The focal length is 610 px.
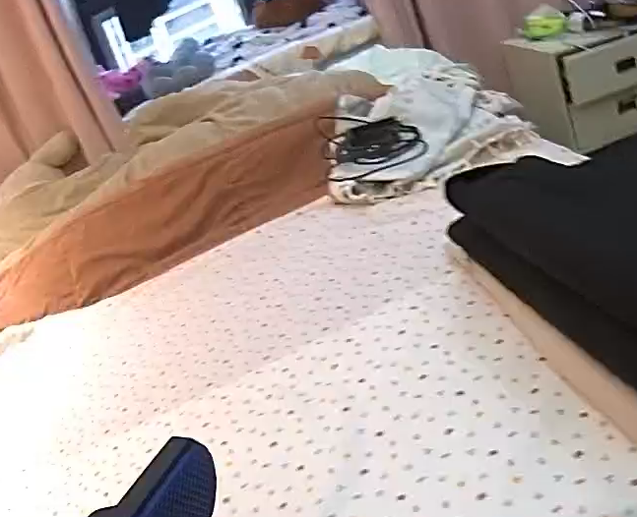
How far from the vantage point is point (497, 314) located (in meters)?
0.595

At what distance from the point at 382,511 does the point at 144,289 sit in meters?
0.654

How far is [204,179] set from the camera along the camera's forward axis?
3.452 ft

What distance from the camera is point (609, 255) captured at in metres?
0.403

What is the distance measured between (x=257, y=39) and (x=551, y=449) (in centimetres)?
169.6

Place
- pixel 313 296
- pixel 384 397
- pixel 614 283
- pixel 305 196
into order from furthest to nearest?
pixel 305 196 > pixel 313 296 > pixel 384 397 > pixel 614 283

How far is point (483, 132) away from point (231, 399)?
601mm

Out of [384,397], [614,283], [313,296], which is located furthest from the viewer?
[313,296]

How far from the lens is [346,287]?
0.757 metres

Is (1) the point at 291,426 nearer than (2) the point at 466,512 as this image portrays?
No

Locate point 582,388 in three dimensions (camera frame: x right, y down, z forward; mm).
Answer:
(206, 105, 451)

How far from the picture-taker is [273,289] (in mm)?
831

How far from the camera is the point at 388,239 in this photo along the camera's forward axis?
2.688 ft

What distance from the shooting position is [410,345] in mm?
608

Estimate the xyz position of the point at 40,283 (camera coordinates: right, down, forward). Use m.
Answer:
(-0.514, 0.043, 1.055)

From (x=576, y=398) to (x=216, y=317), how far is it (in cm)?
49.8

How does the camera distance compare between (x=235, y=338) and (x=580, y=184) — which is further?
(x=235, y=338)

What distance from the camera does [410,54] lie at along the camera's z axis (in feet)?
4.369

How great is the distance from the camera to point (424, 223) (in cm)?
81.7

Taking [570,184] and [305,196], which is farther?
[305,196]

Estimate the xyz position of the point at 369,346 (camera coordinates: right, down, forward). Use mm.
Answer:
(51, 90, 631)

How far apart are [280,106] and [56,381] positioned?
0.626 meters

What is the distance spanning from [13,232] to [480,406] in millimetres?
1125
